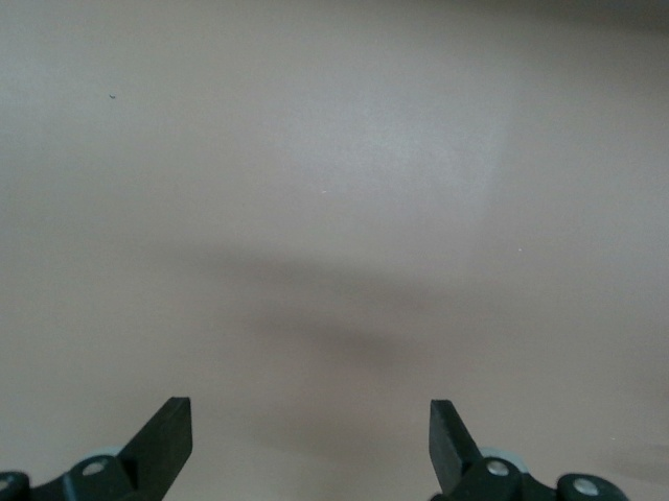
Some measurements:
- How far does the point at (318, 173) lie from the point of view of this shot in millimetres?
- Roughly 528 millimetres.
- distance from camera to the point at (424, 146) in millimetres?
- Roughly 516 millimetres.
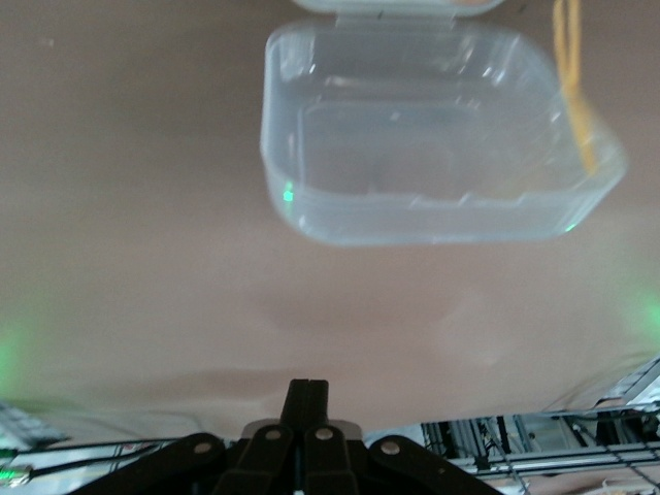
- How far does the point at (310, 318) lie from the point of view of this shot in millimetres?
- Roughly 393 millimetres.
- distance from camera to the point at (427, 102) in millimetres?
- Roughly 222 millimetres.
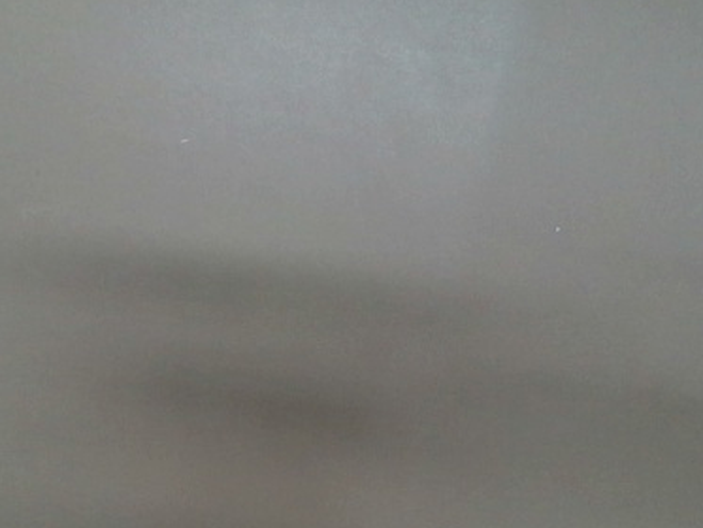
- How far does the point at (604, 376) lie from the point of view of this shot in millimetres?
- Roughly 555 millimetres.
- distance from camera to the point at (147, 68) in millimetres?
- Roughly 490 millimetres.
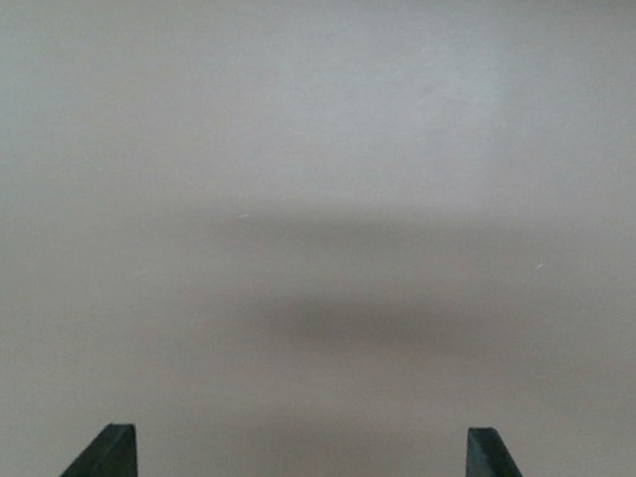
- How far does the point at (520, 445) lie from the point of view of this shot in millimetres?
- Roughly 528 millimetres.
- distance from camera to the point at (471, 409) in millimetres?
- Roughly 527 millimetres.
